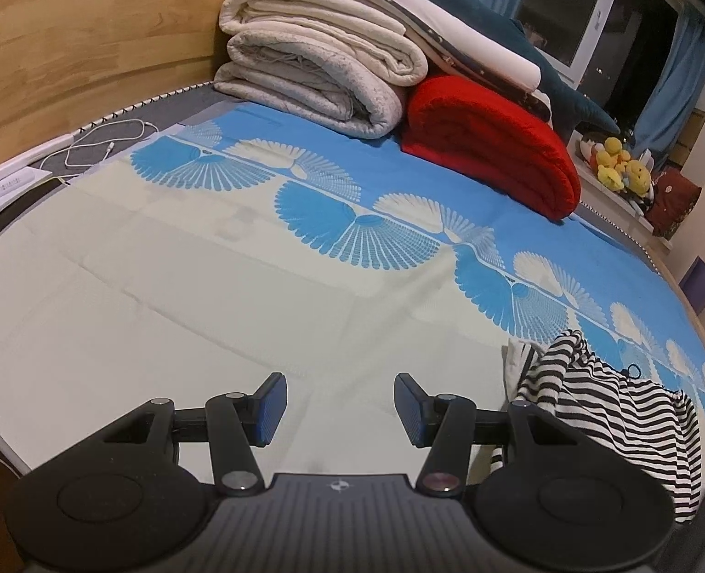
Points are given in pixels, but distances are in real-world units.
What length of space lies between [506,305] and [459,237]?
0.167 meters

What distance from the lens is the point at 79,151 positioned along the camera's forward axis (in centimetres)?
43.6

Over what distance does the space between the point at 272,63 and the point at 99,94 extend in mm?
459

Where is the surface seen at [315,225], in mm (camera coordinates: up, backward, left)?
(88, -480, 53)

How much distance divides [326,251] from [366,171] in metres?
0.315

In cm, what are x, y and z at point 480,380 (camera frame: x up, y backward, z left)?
(-10.7, -36.1, -14.8)

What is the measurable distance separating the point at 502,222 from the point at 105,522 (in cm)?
82.4

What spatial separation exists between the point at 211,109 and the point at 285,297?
2.046ft

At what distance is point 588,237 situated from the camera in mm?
939

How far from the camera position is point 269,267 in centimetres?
39.0

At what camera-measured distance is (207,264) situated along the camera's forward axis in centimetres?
36.1

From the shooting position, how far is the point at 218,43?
762 mm

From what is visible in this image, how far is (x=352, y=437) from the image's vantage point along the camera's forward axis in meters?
0.269

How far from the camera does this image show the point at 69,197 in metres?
0.360

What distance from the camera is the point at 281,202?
499mm

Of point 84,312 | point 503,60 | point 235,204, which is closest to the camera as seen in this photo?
point 84,312

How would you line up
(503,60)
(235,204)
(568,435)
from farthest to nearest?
1. (503,60)
2. (235,204)
3. (568,435)

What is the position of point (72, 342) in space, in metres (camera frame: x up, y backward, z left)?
(-0.049, -0.234, 0.260)

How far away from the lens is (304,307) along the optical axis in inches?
14.24

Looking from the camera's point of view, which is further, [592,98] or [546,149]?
[592,98]

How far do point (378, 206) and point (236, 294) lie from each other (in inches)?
12.83

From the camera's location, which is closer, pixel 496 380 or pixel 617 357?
pixel 496 380
